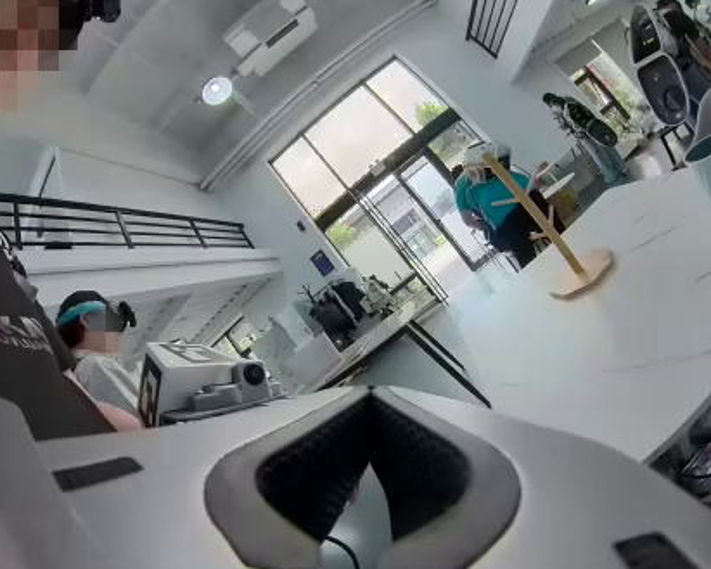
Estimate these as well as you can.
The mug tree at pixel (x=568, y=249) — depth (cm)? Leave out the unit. 44.7
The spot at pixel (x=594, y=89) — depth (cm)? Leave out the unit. 301.0
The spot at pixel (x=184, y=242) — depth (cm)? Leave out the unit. 354.4
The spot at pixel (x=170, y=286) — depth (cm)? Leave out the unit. 269.1
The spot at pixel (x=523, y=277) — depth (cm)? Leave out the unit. 69.7
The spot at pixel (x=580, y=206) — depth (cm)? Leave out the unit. 294.4
